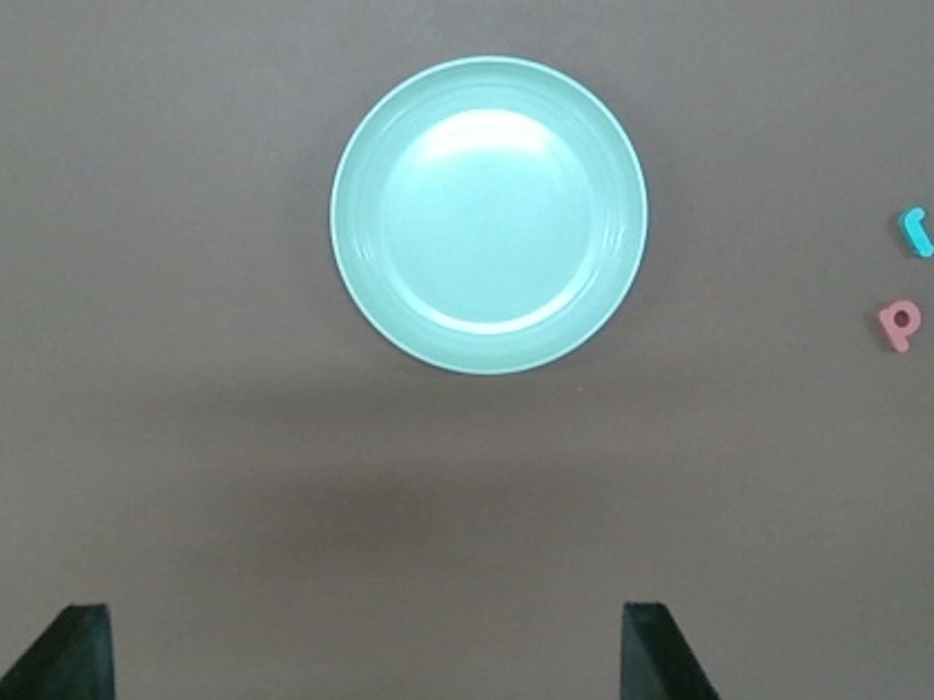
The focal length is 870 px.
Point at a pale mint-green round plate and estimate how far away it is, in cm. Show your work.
Position in the image: (489, 190)
Opposite edges: (376, 327), (600, 103)
Apparent span = sqrt((600 - 376)**2 + (327 - 103)**2) = 317 px
Real span ~ 19.8 cm
Depth = focal length * real span / apparent span = 870 * 19.8 / 317 = 54.3 cm
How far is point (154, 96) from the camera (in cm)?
55.6
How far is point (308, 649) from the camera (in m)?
0.602
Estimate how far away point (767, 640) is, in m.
0.602
